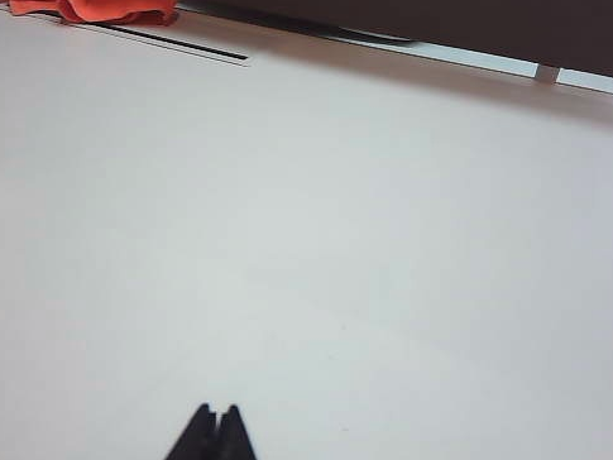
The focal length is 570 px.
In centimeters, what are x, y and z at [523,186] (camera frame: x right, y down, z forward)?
(17.2, -3.5, 46.6)

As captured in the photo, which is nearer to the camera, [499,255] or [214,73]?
[499,255]

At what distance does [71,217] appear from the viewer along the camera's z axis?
1.236 feet

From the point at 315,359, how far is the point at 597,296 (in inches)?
7.27

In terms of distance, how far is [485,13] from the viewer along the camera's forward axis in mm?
652

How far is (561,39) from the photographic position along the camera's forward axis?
0.639 metres

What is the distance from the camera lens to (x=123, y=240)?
361 millimetres

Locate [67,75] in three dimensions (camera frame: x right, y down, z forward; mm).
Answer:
(-247, -160, 579)

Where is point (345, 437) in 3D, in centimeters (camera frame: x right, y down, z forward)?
(1.7, 9.2, 26.1)

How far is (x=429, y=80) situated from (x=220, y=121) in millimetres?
265

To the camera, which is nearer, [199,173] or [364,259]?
[364,259]

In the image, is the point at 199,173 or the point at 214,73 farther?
the point at 214,73

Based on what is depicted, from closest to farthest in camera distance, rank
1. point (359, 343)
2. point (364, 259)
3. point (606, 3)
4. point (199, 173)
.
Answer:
point (359, 343) < point (364, 259) < point (199, 173) < point (606, 3)

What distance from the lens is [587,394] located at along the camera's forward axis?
0.296 meters

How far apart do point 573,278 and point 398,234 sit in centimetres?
11.0

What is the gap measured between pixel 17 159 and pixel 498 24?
1.717ft

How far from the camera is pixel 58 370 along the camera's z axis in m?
0.274

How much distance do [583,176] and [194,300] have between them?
34.6cm

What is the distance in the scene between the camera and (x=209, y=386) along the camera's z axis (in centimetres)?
27.6

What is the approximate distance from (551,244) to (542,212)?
40 mm

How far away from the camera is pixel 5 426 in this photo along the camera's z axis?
24.7cm

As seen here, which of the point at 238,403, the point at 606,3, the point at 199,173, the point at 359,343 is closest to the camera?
the point at 238,403

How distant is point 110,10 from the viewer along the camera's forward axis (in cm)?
73.4
